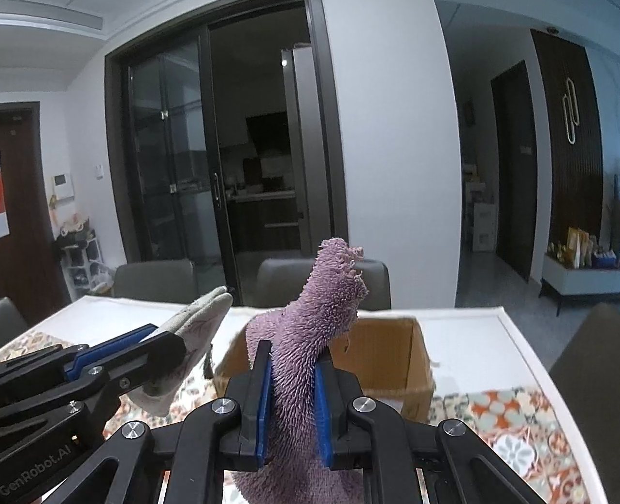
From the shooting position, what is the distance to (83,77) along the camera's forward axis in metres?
1.479

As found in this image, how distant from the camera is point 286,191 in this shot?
345.3 cm

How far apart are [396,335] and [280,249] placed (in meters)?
3.286

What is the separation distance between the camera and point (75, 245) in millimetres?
1656

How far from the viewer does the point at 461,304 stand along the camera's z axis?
2098 millimetres

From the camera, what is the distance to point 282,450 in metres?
0.088

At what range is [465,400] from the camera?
38.0cm

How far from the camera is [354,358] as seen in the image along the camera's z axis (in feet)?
1.315

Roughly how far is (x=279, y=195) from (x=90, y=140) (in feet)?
7.290

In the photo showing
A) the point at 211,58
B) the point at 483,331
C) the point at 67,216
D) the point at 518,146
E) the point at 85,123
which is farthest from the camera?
the point at 518,146

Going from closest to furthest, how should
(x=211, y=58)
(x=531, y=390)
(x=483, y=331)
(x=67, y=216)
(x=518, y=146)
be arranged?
(x=531, y=390) < (x=483, y=331) < (x=211, y=58) < (x=67, y=216) < (x=518, y=146)

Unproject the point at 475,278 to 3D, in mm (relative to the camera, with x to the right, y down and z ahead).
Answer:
(1593, 230, 2538)

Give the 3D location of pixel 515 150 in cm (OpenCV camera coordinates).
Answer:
(211.7, -106.8, 240.2)

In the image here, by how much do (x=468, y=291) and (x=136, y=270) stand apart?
2409 mm

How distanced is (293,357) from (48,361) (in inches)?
5.20

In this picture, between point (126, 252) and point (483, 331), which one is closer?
point (483, 331)

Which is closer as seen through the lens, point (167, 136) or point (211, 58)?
point (211, 58)

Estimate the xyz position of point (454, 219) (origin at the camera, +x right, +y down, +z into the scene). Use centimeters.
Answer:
(71.8, -16.5, 134.8)

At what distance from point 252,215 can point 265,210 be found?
0.188m

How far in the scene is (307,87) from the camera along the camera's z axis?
1.467 m

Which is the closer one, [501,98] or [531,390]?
[531,390]

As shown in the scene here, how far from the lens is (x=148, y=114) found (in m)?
1.618

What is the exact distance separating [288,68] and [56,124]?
6.089 feet
